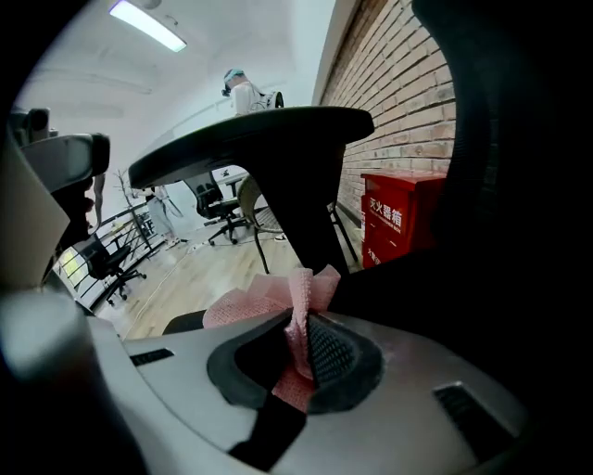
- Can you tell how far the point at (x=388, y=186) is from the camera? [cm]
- It's 36.4 cm away.
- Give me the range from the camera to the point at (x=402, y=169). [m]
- Depth: 0.498 m.
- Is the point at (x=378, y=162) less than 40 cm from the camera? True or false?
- False.
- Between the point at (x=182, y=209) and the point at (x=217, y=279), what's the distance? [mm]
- Just about 2675 mm.
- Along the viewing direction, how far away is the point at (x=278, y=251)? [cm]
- 112.0 cm from the camera.
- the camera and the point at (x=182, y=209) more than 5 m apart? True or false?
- False.
